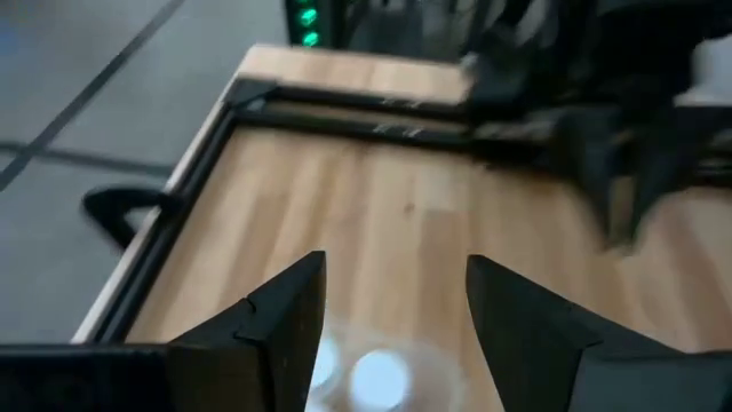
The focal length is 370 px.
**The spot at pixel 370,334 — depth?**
0.328 m.

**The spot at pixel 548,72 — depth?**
0.223 m.

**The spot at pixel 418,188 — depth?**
0.430 m.

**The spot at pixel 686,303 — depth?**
0.353 m.

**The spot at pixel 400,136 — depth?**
0.464 m.

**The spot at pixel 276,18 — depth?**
2.457 m.

